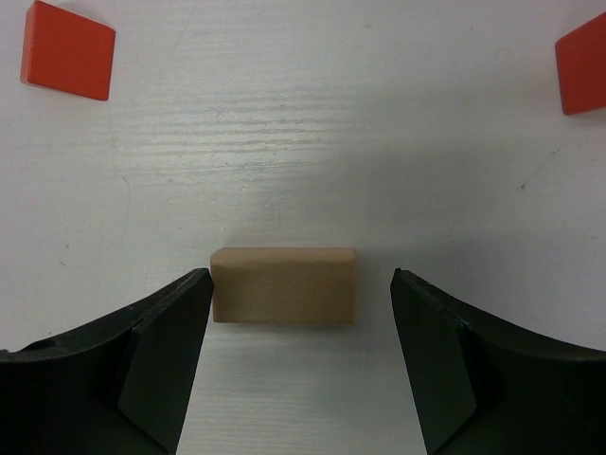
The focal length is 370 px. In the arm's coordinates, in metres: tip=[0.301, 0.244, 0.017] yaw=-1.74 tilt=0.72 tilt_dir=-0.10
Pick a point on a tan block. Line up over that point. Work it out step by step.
Tan block: at (283, 284)
Where the gripper would land: (299, 278)
Offset right in the image ≈ -0.006 m
Offset up in the image ≈ -0.002 m
Image right, in the arm's axes = (cos(yaw), sin(yaw)) = (cos(-1.74), sin(-1.74)) = (-0.168, -0.986)
Image up, in the arm's axes = (-sin(yaw), cos(yaw)) = (0.986, -0.168)
Move = offset right × image right + offset up × image up = -0.006 × (-0.168, -0.986) + (-0.002) × (0.986, -0.168) = (-0.001, 0.006) m
Goal = tip + move = (0.301, 0.244) + (-0.001, 0.006) = (0.300, 0.250) m
Length of the move = √((-0.001)² + 0.006²) = 0.006 m
Lined up already (within 0.02 m)? 0.006 < 0.02, so yes
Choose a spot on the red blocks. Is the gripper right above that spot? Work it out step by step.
Red blocks: at (68, 49)
Where the gripper would land: (299, 278)
Offset right in the image ≈ -0.090 m
Offset up in the image ≈ 0.090 m
Image right, in the arm's axes = (cos(yaw), sin(yaw)) = (cos(-1.74), sin(-1.74)) = (-0.168, -0.986)
Image up, in the arm's axes = (-sin(yaw), cos(yaw)) = (0.986, -0.168)
Move = offset right × image right + offset up × image up = -0.090 × (-0.168, -0.986) + 0.090 × (0.986, -0.168) = (0.104, 0.074) m
Goal = tip + move = (0.301, 0.244) + (0.104, 0.074) = (0.405, 0.318) m
Length of the move = √(0.104² + 0.074²) = 0.128 m
Lined up (within 0.02 m)? 0.128 ≥ 0.02, so no
